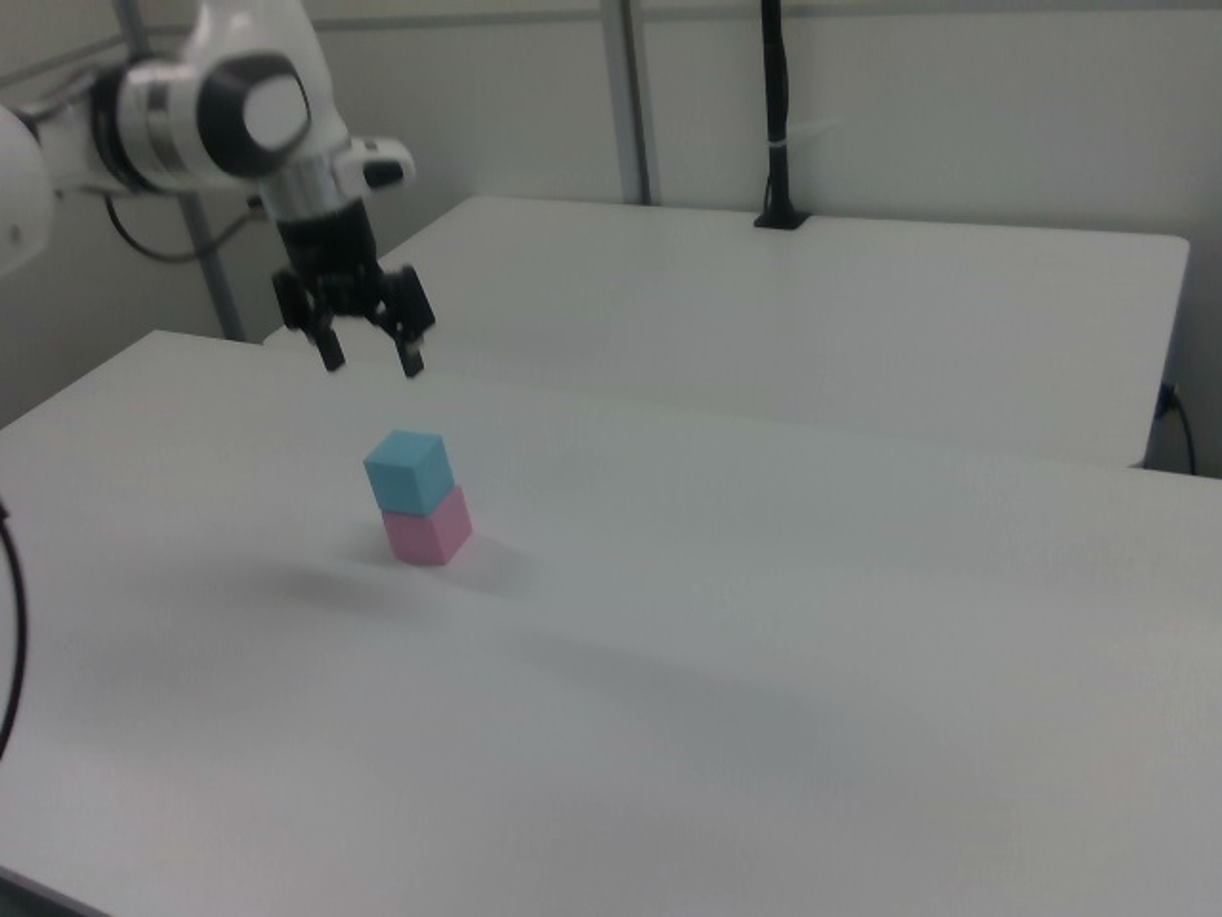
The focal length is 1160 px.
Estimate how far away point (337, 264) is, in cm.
98.3
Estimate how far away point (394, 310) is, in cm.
103.0
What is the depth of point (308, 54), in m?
0.904
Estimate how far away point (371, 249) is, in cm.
100.3
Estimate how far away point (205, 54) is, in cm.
83.3
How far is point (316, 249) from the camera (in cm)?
97.4
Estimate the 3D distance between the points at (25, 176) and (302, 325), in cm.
42.6
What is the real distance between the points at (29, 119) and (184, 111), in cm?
10.4
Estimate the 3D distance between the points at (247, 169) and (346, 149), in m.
0.123
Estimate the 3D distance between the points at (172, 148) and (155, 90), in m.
0.041
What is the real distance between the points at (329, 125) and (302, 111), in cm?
5.5
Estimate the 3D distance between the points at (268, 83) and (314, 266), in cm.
17.8
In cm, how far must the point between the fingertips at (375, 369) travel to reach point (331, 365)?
4.5
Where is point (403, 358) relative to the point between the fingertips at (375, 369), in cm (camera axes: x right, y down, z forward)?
3.4, -0.7, -4.1
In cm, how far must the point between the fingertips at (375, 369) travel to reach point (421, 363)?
5.7
